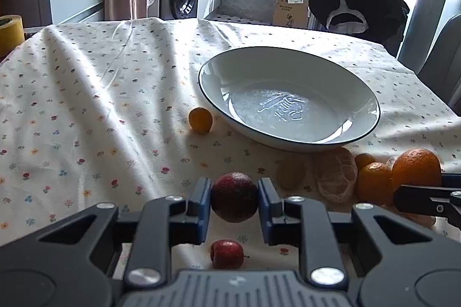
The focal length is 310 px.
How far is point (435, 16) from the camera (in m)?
1.148
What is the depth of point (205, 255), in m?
0.209
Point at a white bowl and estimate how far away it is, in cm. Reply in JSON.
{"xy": [292, 100], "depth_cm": 38.4}
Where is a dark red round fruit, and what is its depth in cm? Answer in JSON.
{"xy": [233, 191], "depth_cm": 13.4}
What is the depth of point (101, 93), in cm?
34.3
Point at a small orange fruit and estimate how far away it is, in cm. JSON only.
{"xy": [200, 119], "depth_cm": 31.6}
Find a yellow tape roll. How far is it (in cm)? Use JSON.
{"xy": [2, 34], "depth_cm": 39.9}
